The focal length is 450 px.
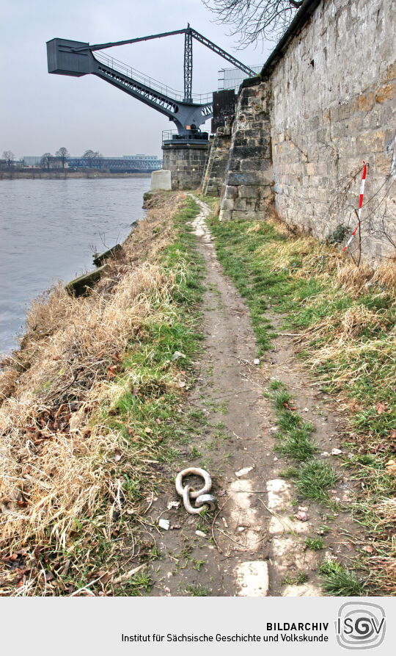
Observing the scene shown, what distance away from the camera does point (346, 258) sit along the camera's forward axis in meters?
5.84

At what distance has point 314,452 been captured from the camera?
304cm

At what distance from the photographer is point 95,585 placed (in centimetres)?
226

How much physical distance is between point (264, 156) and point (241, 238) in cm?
275

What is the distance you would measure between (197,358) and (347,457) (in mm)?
1951

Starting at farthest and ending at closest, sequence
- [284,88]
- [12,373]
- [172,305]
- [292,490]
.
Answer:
[284,88] > [12,373] > [172,305] > [292,490]

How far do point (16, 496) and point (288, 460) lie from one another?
1.80m

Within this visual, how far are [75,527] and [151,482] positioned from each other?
0.56m

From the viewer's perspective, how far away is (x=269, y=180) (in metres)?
11.0

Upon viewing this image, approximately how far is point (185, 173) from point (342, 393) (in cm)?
2711

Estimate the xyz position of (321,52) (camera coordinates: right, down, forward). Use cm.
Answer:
(184, -408, 664)

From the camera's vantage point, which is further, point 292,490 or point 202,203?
point 202,203

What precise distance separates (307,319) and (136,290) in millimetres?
2336

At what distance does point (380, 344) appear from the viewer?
3787 mm

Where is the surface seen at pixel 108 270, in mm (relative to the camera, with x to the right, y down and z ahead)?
(-2023, -1288, 10078)

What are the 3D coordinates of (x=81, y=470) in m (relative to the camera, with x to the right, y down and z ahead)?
(-0.74, 0.91, 2.85)

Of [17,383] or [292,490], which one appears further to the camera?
[17,383]

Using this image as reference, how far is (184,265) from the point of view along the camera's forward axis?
720cm

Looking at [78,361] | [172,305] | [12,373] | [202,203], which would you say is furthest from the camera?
[202,203]

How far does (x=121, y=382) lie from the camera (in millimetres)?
3947

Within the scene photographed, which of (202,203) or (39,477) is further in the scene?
(202,203)

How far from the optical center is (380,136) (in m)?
4.90

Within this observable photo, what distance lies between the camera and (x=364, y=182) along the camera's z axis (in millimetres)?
5230
